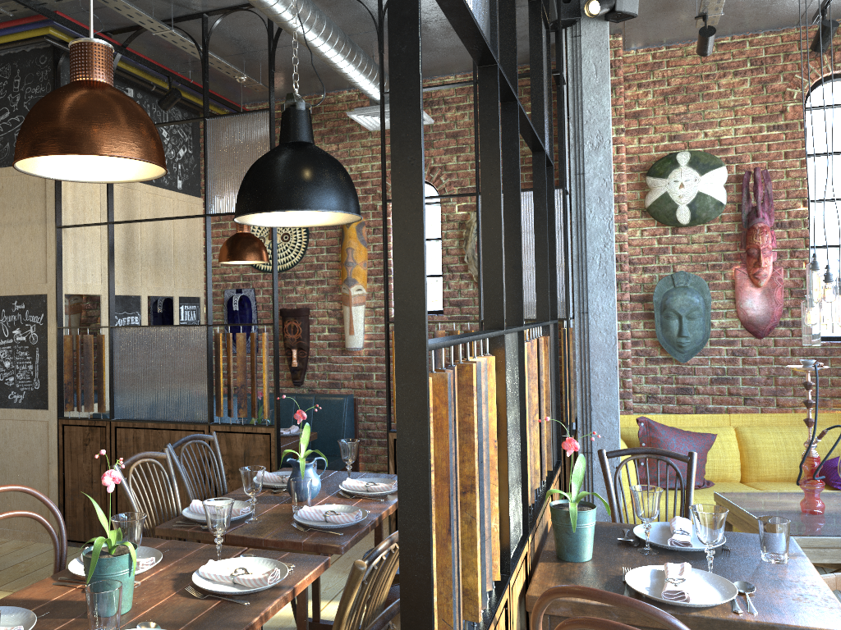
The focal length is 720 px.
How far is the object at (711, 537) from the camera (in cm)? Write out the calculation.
Opposite edges: (717, 505), (709, 571)
True span ≈ 18.2 cm
Span in pixels = √((717 − 709)² + (571 − 505)²) = 66 px
Distance = focal length × true span ÷ span in pixels = 720 × 18.2 ÷ 66 = 198.5 cm
